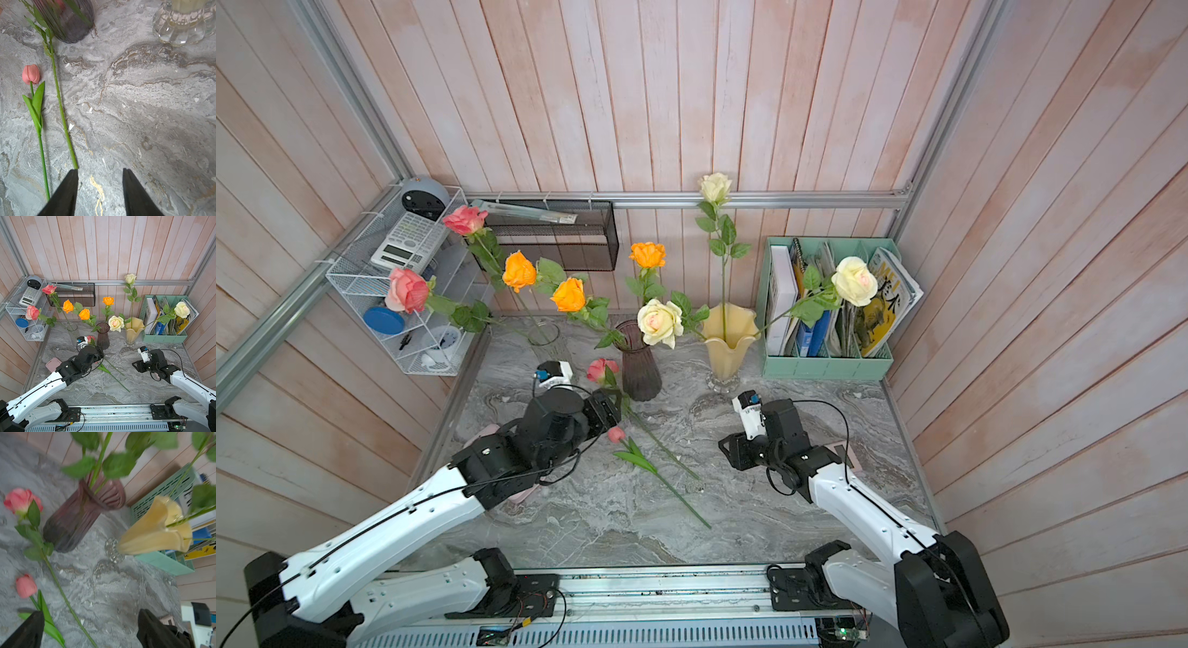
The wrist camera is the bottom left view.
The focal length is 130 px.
The camera's distance to point 207,556 is greater than its distance to the pink rose seen at 33,536 by 0.417m.
Checking point 106,583 against point 64,515, the one with less depth is point 64,515.
Measured from the camera, the closer of point 136,432 and point 129,522 is point 136,432.
Measured from the camera, point 169,432 is 0.202m away.
Along the camera's viewing axis, point 79,538 is 0.306m out.
The distance separating point 207,556 and the pink rose seen at 33,536 is roughly 0.762m.
